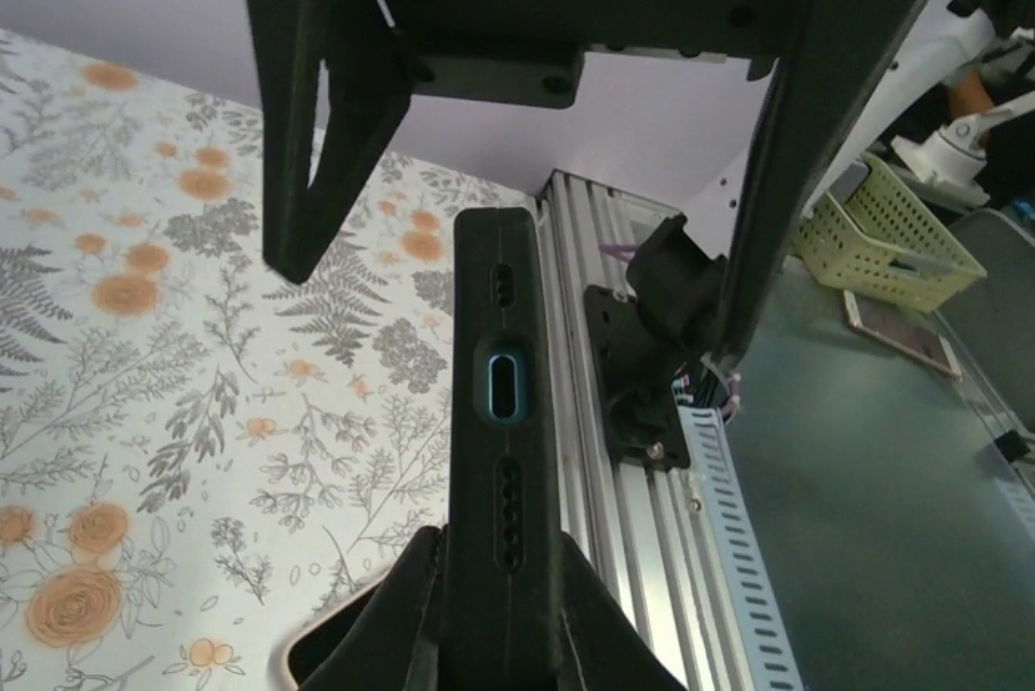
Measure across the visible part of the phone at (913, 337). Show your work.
Physical size: about 16.3 cm
Endpoints: (844, 302), (955, 358)
Size in the image = sqrt((955 - 844)^2 + (358 - 302)^2) = 124 px
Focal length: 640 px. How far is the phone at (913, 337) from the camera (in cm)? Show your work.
Depth = focal length * physical size / size in the image = 640 * 16.3 / 124 = 84.1 cm
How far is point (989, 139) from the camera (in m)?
1.238
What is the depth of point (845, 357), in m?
0.721
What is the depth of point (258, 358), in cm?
44.8
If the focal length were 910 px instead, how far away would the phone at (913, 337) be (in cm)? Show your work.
Depth = focal length * physical size / size in the image = 910 * 16.3 / 124 = 119.6 cm
